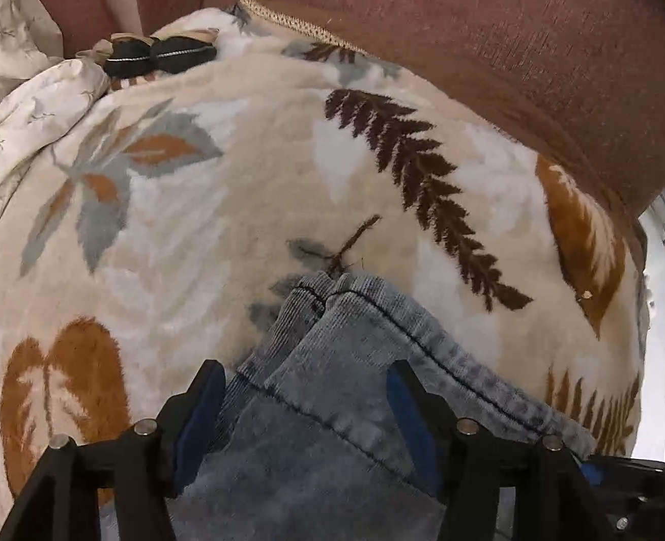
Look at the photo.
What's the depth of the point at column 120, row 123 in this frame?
I'd say 18.3 cm.
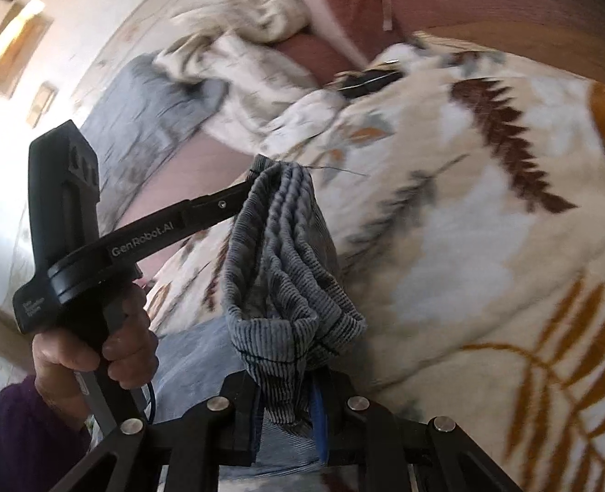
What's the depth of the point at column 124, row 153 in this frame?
I'd say 50.8 cm.
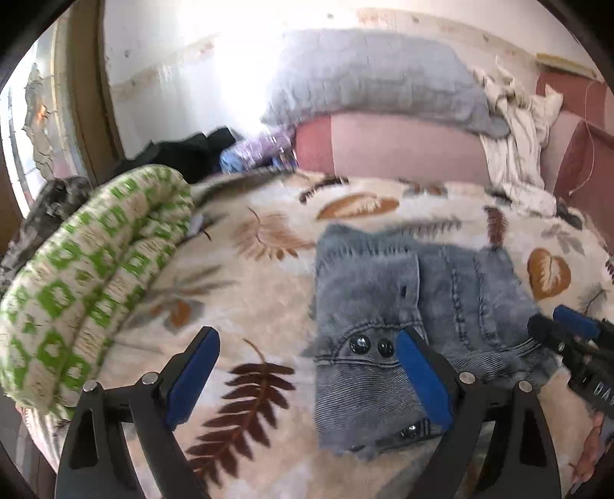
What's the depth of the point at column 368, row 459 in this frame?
I'd say 10.3 cm.
